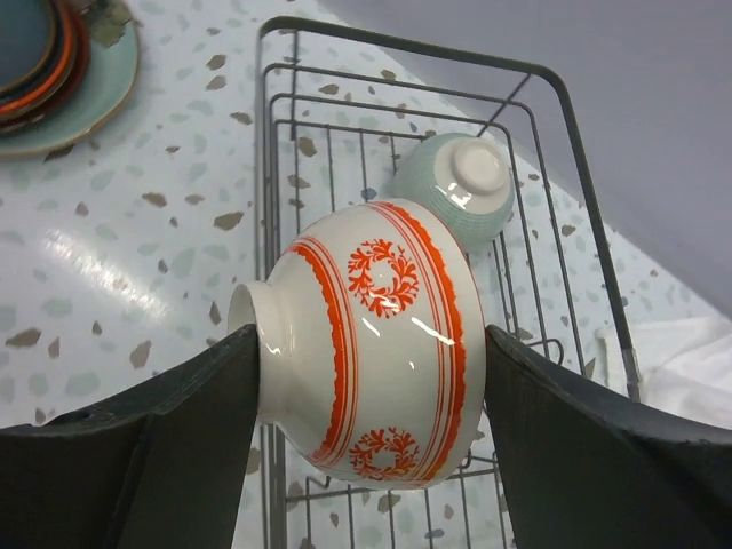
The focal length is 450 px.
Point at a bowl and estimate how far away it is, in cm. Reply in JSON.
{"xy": [367, 315], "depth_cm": 12.5}
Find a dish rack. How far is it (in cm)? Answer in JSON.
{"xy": [301, 120], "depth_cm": 41.8}
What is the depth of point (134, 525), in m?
0.071
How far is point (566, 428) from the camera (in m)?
0.081
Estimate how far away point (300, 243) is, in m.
0.147
